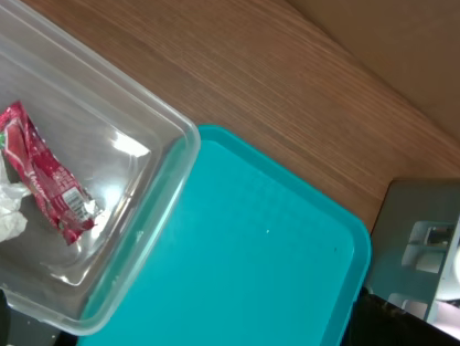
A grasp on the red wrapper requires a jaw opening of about 3.3 cm.
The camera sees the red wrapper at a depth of 32.1 cm.
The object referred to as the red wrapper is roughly 12.8 cm long.
